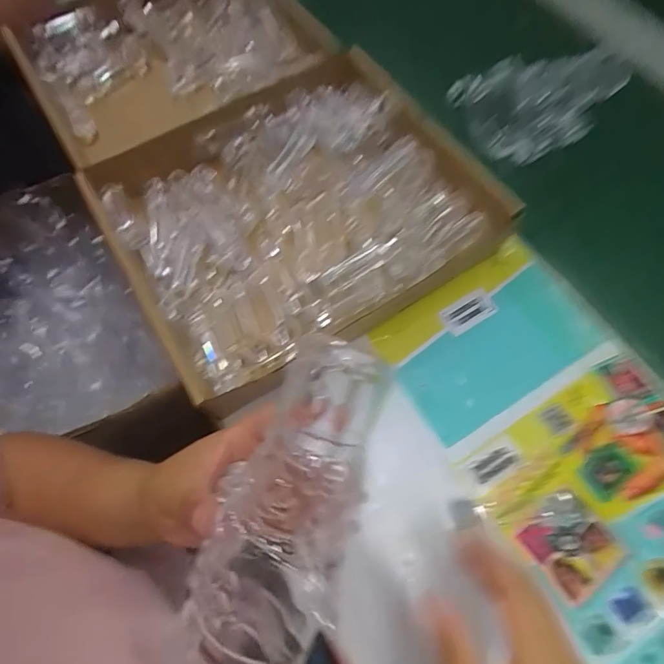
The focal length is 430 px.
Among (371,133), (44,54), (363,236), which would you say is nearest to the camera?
(363,236)

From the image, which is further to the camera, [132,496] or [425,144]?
[425,144]

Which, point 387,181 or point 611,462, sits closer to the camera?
point 611,462

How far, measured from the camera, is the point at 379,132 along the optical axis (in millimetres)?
450

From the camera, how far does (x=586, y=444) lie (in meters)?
0.352

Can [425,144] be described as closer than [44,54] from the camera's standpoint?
Yes

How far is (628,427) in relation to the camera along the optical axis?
35.5cm

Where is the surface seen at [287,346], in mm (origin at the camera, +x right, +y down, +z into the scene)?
(-38, 12, 365)

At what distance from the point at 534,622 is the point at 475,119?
1.570 ft

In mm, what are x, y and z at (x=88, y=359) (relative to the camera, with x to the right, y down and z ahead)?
(-330, 37, 587)

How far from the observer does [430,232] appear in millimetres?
395

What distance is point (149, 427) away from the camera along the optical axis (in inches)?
18.31

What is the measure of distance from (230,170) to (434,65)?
660 mm

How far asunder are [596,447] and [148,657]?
34.3 cm

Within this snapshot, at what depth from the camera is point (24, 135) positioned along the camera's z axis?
76.3 cm

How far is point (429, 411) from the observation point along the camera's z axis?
0.365 m

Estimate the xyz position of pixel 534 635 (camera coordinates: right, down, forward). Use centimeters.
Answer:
(9.7, 14.6, 20.7)

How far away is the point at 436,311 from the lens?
0.398 metres

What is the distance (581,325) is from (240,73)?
1.601 ft

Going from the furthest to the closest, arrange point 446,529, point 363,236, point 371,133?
1. point 371,133
2. point 363,236
3. point 446,529

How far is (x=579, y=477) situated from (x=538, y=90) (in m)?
0.381

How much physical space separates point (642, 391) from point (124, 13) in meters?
0.706

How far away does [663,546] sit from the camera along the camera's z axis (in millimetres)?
323
